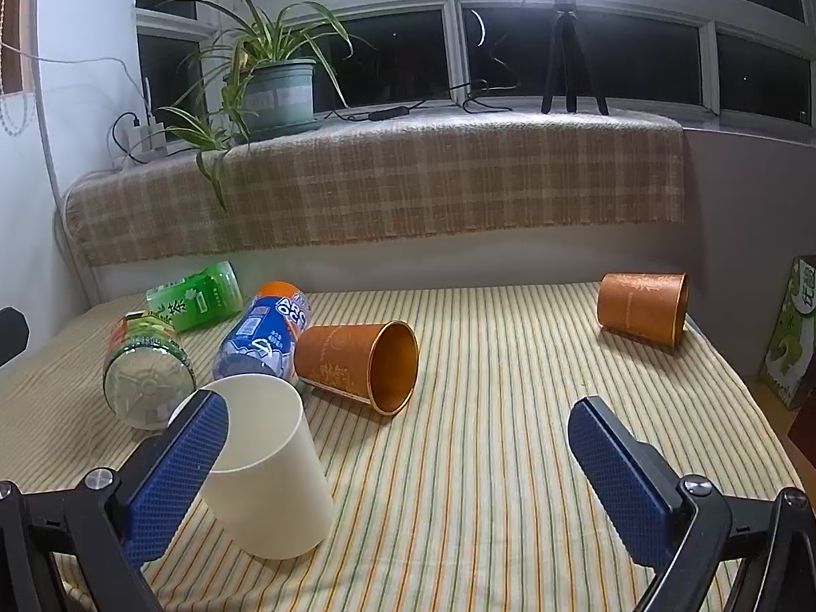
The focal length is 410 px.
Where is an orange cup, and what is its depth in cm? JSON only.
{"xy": [359, 364], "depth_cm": 28.9}
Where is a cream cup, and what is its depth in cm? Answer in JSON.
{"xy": [268, 468], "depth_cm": 16.5}
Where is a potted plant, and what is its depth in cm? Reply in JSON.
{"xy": [275, 93], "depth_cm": 56.3}
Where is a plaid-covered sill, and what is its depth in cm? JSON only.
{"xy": [392, 177], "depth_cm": 47.5}
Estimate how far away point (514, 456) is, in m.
0.26
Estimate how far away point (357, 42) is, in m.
1.12
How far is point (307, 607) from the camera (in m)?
0.17
